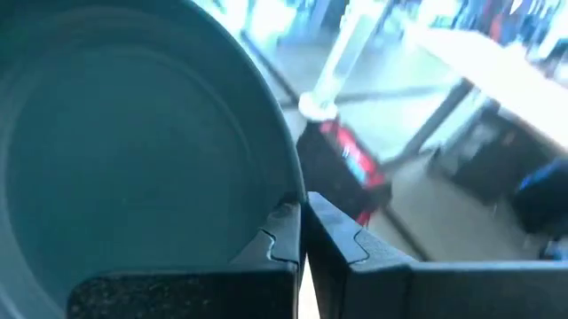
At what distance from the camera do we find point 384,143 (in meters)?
2.142

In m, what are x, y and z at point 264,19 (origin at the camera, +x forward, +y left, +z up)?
(3.035, 0.203, 1.450)

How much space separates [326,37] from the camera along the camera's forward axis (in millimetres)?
3157

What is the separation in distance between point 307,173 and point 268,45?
1.627m

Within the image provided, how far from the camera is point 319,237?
0.079 m

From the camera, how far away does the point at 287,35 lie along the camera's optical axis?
2.862m

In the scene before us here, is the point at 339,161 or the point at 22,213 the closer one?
the point at 22,213

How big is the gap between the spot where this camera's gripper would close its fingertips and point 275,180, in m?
0.020

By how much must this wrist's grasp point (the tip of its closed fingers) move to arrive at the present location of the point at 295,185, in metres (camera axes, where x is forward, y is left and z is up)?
(-0.002, 0.006, 0.008)

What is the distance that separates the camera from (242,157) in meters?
0.130

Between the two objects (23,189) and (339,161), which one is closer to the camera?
(23,189)

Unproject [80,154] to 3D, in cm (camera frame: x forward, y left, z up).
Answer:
(13.7, 9.7, 0.1)

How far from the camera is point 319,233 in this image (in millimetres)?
78

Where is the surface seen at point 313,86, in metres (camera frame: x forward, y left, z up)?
(2.408, -0.253, 0.592)

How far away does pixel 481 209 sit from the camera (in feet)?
6.484

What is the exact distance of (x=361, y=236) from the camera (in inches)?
2.83

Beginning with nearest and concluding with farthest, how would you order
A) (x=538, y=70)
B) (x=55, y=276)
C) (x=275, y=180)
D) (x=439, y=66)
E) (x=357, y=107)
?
1. (x=275, y=180)
2. (x=55, y=276)
3. (x=538, y=70)
4. (x=357, y=107)
5. (x=439, y=66)

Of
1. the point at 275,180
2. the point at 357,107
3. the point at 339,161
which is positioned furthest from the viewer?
the point at 357,107

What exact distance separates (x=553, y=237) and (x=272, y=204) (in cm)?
246.1

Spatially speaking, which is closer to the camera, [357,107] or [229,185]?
[229,185]

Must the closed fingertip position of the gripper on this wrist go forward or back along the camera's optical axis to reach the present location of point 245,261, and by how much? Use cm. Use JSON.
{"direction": "back", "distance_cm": 5.0}

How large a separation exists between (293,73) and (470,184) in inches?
61.69

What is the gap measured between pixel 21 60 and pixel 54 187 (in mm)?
60

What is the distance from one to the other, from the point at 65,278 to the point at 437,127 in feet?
6.920

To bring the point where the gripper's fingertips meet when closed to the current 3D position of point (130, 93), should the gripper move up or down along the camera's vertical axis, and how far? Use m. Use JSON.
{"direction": "up", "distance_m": 0.048}

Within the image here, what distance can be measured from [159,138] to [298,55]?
2.751 metres

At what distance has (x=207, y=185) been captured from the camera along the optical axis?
13.5 cm
